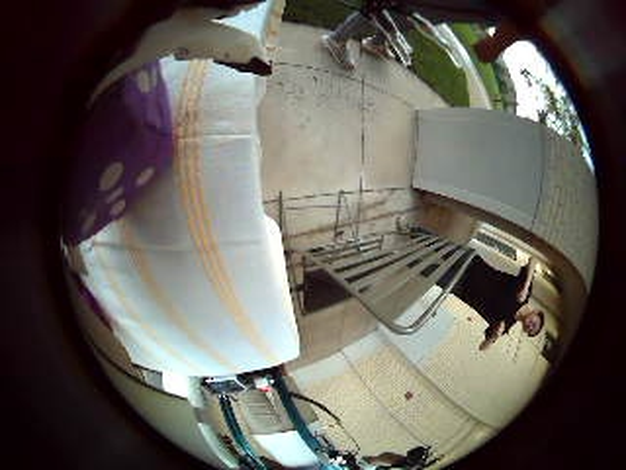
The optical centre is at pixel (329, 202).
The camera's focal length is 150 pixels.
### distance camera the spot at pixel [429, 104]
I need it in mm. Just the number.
1148

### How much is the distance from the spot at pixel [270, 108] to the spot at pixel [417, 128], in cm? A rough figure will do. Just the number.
129

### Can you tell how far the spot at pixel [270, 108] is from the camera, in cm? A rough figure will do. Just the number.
64

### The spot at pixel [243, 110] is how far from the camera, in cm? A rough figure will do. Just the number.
7

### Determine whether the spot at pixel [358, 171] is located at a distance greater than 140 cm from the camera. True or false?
False.

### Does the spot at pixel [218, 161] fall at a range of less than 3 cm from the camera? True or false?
False.

